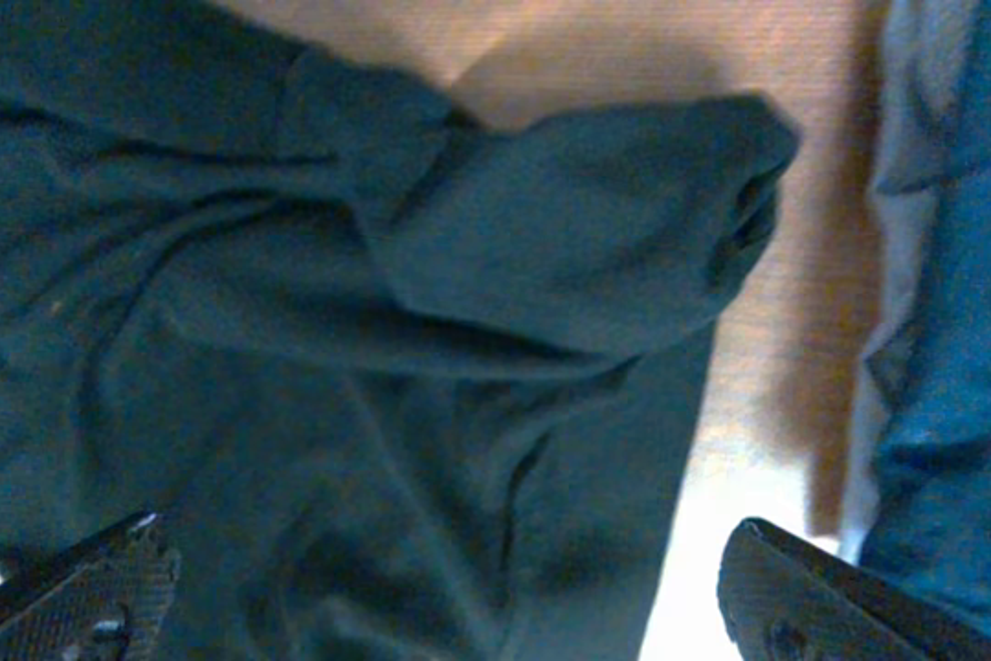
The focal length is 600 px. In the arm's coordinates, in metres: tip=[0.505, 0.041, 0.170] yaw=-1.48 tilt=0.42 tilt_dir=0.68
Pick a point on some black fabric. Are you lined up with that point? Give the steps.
Black fabric: pixel (281, 311)
Going straight down, the gripper lands at: (538, 383)
Error right in the picture ≈ -0.123 m
Error up in the picture ≈ 0.027 m
Picture right, in the arm's axes = (cos(yaw), sin(yaw)) = (cos(-1.48), sin(-1.48)) = (0.091, -0.996)
Picture up, in the arm's axes = (-sin(yaw), cos(yaw)) = (0.996, 0.091)
Move = error right × picture right + error up × picture up = -0.123 × (0.091, -0.996) + 0.027 × (0.996, 0.091) = (0.016, 0.125) m
New position = tip + move = (0.505, 0.041) + (0.016, 0.125) = (0.521, 0.166) m
Distance to move = √(0.016² + 0.125²) = 0.126 m
Lined up (within 0.02 m)? 0.126 ≥ 0.02, so no
